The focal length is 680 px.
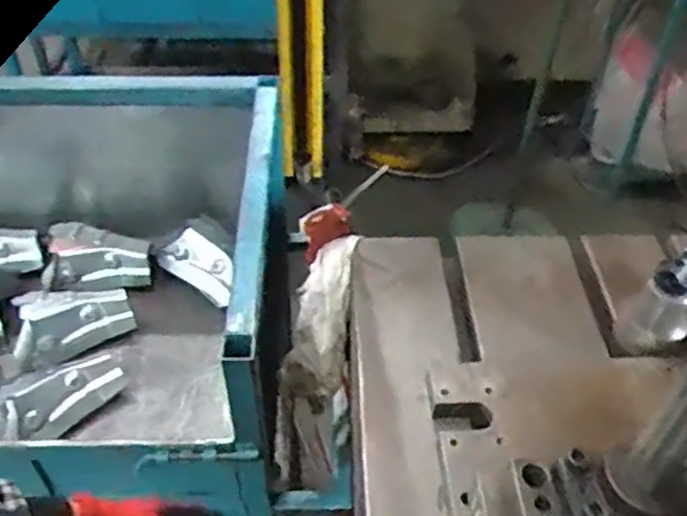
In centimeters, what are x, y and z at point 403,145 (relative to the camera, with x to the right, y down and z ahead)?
(24.3, -45.6, 275.3)

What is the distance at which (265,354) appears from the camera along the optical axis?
1.41m

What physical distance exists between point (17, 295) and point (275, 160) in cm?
58.4

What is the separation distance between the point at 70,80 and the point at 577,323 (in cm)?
95.0

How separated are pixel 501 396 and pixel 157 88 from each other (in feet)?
2.61

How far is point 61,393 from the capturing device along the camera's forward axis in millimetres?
1171

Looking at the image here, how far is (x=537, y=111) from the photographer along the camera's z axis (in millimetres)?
2773

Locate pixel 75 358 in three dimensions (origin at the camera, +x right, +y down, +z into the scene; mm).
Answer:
(-490, 183, 1241)

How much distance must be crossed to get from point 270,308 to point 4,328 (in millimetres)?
488

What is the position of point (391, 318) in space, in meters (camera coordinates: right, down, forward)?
(0.061, 0.077, 0.862)

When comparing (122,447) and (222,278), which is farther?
(222,278)

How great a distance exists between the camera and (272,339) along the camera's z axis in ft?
4.54

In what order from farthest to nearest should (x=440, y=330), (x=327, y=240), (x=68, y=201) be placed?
(x=68, y=201) > (x=327, y=240) > (x=440, y=330)

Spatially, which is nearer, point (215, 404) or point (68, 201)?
point (215, 404)

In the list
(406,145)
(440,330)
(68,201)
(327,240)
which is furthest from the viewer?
(406,145)

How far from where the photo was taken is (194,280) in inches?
53.06

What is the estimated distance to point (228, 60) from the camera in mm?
2349

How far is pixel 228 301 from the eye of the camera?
1258mm

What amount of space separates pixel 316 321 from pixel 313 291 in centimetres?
5.1

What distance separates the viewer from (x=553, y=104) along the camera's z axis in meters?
2.75

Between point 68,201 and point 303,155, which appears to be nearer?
point 303,155

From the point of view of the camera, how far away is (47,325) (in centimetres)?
124.8

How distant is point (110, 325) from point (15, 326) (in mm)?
168
